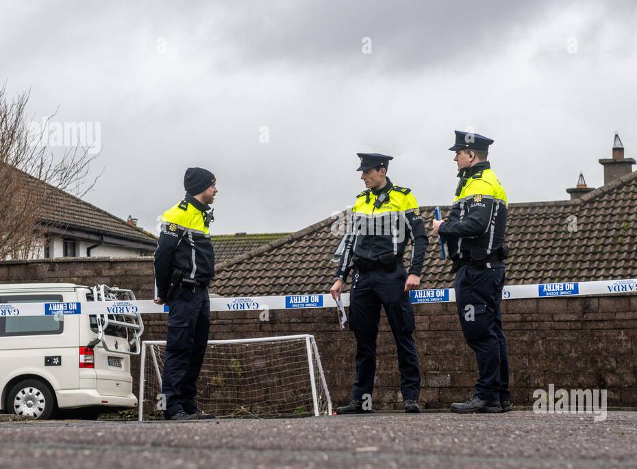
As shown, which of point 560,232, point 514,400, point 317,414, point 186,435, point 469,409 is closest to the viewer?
point 186,435

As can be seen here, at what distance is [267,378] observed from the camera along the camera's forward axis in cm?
1438

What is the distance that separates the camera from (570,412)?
9.53 m

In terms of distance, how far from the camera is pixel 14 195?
19725mm

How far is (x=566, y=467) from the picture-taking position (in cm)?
417

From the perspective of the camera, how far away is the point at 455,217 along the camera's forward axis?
860 centimetres

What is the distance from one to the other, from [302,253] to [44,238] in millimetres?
5567

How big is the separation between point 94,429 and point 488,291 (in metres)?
3.64

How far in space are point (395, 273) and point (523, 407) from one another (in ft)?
23.7

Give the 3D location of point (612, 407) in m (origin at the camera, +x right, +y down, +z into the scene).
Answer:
(4.35, 2.56, 15.35)

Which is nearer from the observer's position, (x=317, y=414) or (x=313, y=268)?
(x=317, y=414)

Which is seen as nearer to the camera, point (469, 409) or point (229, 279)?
point (469, 409)

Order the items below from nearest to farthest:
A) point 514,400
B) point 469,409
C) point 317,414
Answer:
1. point 469,409
2. point 317,414
3. point 514,400

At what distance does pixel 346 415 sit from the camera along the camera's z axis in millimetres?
8392

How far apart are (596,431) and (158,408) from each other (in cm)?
674

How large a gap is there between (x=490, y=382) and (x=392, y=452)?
12.9 ft

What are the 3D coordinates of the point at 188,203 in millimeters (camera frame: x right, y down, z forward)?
(-1090, -260, 8881)

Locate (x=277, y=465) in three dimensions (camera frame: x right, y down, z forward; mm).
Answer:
(-158, 896, 4076)

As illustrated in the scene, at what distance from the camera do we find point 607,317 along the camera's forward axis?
1546cm

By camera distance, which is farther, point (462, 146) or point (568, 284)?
point (568, 284)

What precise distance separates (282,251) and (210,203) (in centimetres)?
1410

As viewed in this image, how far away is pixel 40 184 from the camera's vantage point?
72.7ft

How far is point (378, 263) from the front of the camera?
8663 mm
